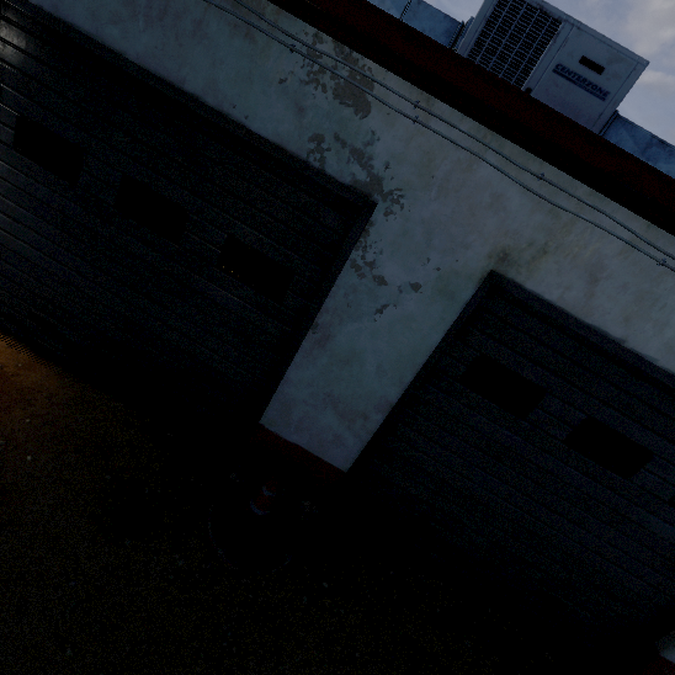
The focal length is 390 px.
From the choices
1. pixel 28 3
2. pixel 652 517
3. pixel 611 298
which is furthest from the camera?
pixel 652 517

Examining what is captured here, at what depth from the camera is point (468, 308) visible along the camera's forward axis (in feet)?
10.6

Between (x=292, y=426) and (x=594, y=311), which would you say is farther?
(x=292, y=426)

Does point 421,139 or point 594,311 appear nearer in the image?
point 421,139

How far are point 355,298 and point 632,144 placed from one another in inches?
115

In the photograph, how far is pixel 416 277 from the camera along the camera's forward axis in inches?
123

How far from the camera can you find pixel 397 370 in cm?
345

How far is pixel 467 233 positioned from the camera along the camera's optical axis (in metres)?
2.93

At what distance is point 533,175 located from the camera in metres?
2.69

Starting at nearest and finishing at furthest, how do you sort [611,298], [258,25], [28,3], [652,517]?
[258,25], [611,298], [28,3], [652,517]

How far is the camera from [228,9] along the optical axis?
2.69 metres

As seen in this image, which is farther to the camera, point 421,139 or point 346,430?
point 346,430

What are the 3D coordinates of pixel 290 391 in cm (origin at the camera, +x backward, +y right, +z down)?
(-375, -44, 51)

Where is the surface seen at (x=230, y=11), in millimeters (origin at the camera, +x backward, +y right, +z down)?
(-2695, -739, -2281)

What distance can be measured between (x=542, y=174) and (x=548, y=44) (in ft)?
4.59

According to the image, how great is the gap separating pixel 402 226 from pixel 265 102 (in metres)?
1.37

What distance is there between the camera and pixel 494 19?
10.4 ft

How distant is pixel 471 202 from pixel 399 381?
5.16 ft

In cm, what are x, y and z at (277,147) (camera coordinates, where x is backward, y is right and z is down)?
(-309, -47, -151)

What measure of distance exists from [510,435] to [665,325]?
150cm

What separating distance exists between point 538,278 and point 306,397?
2.22 m

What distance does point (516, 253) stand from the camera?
2907 millimetres

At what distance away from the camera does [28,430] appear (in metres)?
3.72
